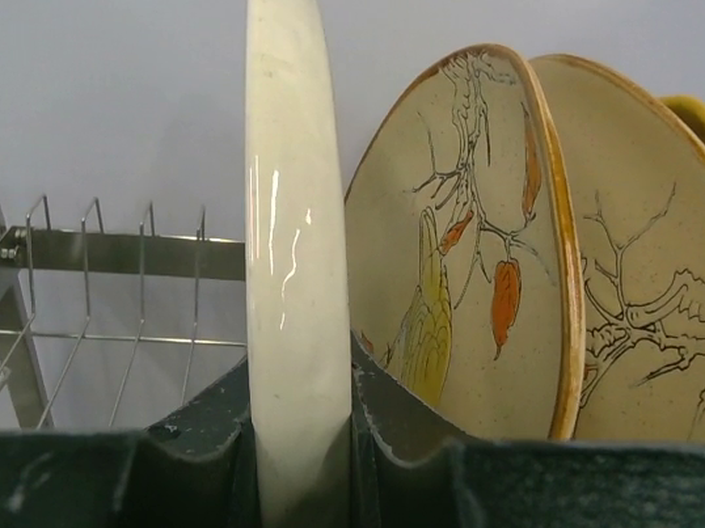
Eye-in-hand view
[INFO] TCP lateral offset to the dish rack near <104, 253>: left: 122 millimetres
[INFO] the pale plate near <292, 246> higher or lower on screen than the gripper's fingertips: higher
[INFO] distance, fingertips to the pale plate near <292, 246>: 72 millimetres
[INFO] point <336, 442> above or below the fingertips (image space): below
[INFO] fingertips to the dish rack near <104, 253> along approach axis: 112 millimetres
